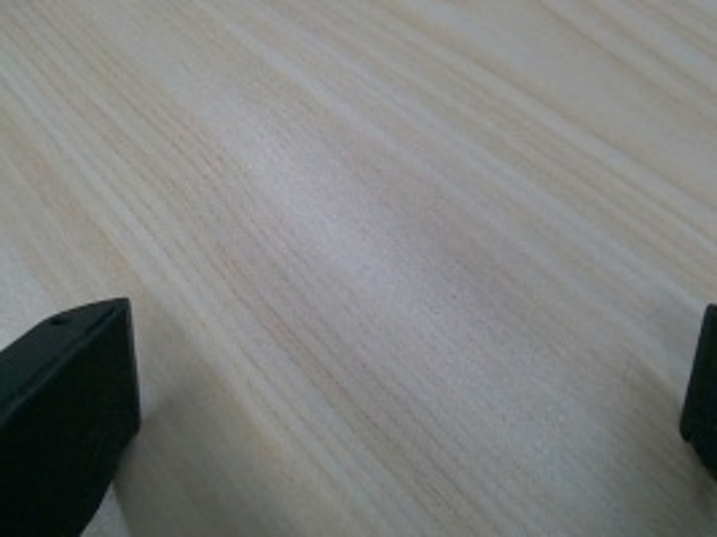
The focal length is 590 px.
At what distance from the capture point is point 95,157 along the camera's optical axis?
12.4 centimetres

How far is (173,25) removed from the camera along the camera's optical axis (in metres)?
0.14

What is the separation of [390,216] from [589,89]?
58mm

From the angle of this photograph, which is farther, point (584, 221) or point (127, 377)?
point (584, 221)

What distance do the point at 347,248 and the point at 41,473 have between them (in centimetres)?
6.8

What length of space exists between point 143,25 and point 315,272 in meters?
0.08

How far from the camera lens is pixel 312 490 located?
0.303 feet

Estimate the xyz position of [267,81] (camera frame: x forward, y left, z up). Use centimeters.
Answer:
(13.5, 2.1, 4.3)

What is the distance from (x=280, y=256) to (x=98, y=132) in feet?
0.17

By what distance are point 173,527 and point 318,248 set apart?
55 millimetres

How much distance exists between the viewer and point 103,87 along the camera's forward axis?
0.13 m

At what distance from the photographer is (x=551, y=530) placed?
0.295ft

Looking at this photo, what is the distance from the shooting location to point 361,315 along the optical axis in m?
0.11

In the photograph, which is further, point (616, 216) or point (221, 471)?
point (616, 216)

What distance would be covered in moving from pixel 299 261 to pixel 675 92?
9.5 centimetres

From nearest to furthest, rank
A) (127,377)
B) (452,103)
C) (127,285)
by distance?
1. (127,377)
2. (127,285)
3. (452,103)

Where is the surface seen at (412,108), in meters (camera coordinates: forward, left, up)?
(0.131, -0.012, 0.036)

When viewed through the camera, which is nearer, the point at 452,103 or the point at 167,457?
the point at 167,457

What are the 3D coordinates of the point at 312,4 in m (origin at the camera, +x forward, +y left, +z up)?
(0.148, 0.012, 0.067)

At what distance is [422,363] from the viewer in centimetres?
10.3

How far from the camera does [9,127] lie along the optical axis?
0.421 ft

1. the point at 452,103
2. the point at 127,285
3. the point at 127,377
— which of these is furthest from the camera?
the point at 452,103

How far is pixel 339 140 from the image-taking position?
0.13m
